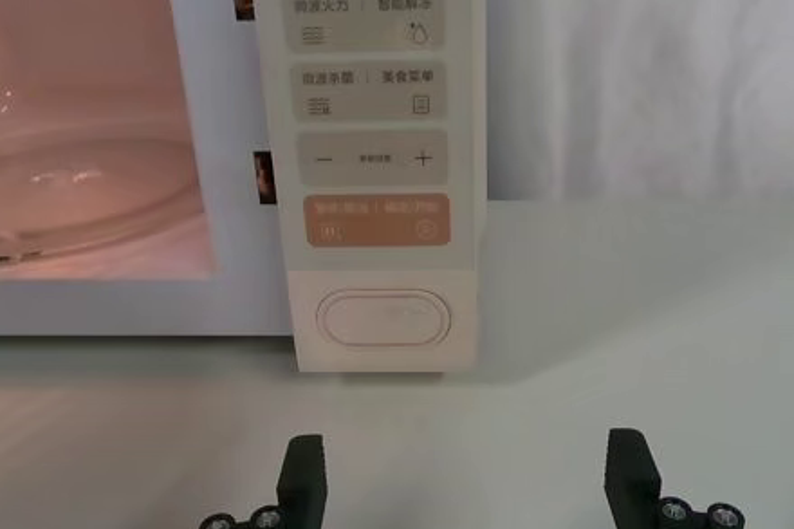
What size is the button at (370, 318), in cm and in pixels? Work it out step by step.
Real size ≈ 5.7 cm
Edges: (318, 318), (450, 318)
Size in pixels = 450 − 318 = 132 px
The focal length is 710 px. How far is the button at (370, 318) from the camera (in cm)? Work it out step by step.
Depth = focal length × real size ÷ size in pixels = 710 × 5.7 ÷ 132 = 30.7 cm
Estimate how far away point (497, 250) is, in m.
0.457
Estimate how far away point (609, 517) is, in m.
0.258
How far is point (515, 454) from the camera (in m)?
0.289
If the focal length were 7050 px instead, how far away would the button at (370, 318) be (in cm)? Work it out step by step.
Depth = focal length × real size ÷ size in pixels = 7050 × 5.7 ÷ 132 = 304.4 cm
